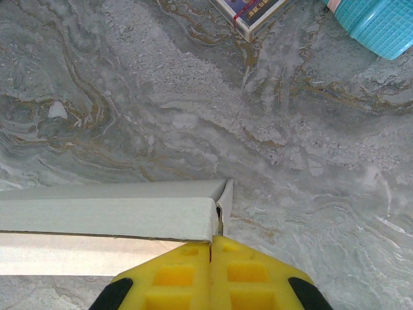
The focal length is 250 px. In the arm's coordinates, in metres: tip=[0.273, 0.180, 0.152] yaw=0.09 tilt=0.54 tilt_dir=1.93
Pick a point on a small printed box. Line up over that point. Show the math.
Small printed box: at (248, 13)
Going straight down, the gripper lands at: (233, 206)
Gap right in the picture: about 0.019 m
Gap up in the picture: about 0.165 m
Picture right, in the arm's axes = (cos(yaw), sin(yaw)) = (cos(0.09), sin(0.09)) = (0.996, 0.090)
Picture up, in the arm's axes = (-sin(yaw), cos(yaw)) = (-0.090, 0.996)
Move = gap right * picture right + gap up * picture up = 0.019 * (0.996, 0.090) + 0.165 * (-0.090, 0.996) = (0.004, 0.166) m
New position = tip + move = (0.273, 0.180) + (0.004, 0.166) = (0.277, 0.346) m
Length of the move = sqrt(0.004^2 + 0.166^2) = 0.166 m
Lined up before the move (within 0.02 m)? 0.166 >= 0.02, so no
